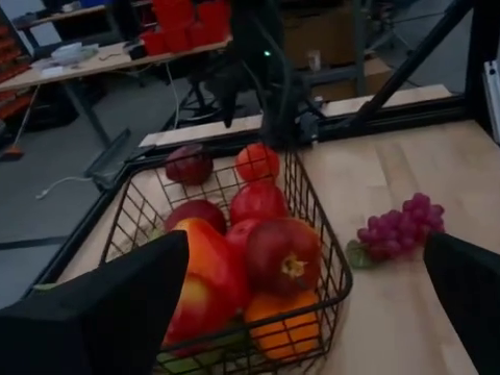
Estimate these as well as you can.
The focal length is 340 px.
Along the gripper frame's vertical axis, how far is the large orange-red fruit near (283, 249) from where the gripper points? Down by 9.6 cm
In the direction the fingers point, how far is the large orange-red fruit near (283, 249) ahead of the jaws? Approximately 16.8 cm
